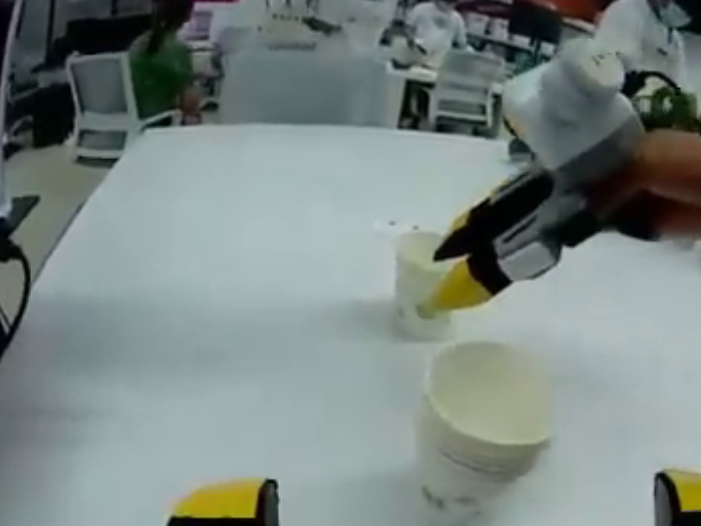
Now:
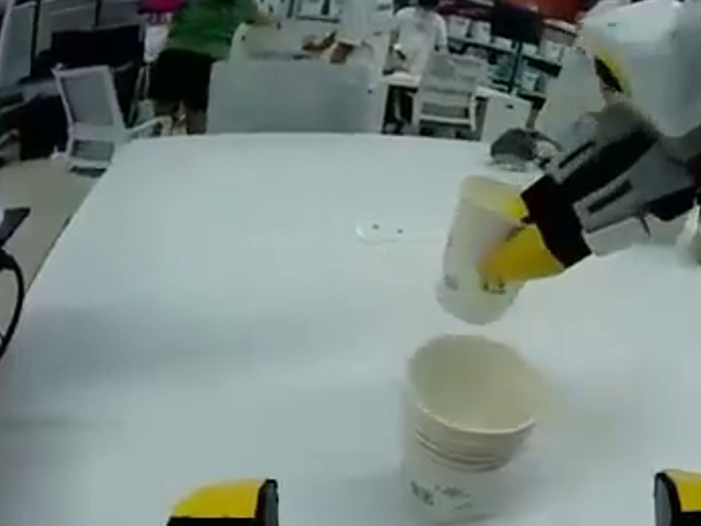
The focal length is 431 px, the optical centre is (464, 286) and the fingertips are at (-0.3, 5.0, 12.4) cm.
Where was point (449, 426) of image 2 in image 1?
[465, 435]
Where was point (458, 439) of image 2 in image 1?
[474, 448]
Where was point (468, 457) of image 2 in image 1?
[481, 466]
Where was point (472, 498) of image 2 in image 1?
[482, 506]
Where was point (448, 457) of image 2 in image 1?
[462, 466]
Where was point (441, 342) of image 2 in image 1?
[459, 347]
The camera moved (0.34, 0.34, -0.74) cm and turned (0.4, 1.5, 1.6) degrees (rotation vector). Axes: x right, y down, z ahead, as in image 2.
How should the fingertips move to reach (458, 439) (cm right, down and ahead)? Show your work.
Same point in image 1: (474, 448)
Lens distortion: too large to triangulate
Depth by eye ≈ 20.3 cm
Right of the camera ≈ -0.3 cm
Down from the camera ≈ 7.6 cm
Offset = (right, down, depth) − fingertips = (-0.3, 7.6, 20.3) − (-0.3, 5.0, 12.4) = (0.0, 2.6, 7.9) cm
Between the fingers? no
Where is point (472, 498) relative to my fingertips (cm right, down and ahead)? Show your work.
Same point in image 1: (482, 506)
Lens distortion: too large to triangulate
Depth by eye ≈ 23.9 cm
Right of the camera ≈ 0.5 cm
Down from the camera ≈ 12.9 cm
Offset = (right, down, depth) − fingertips = (0.5, 12.9, 23.9) − (-0.3, 5.0, 12.4) = (0.8, 7.9, 11.5) cm
Between the fingers? no
